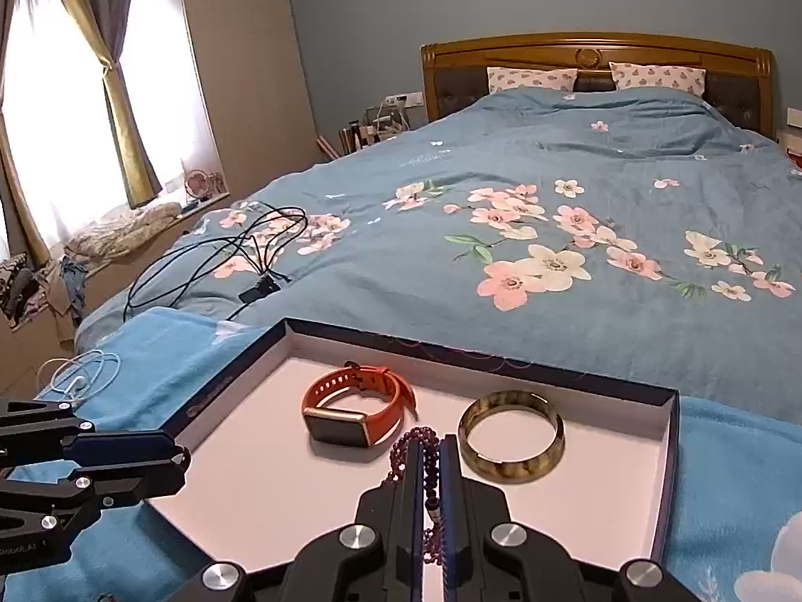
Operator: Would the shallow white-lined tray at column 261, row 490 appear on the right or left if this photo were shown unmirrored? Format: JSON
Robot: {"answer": "left"}
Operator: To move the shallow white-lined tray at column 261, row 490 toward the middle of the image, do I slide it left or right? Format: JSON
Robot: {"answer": "right"}
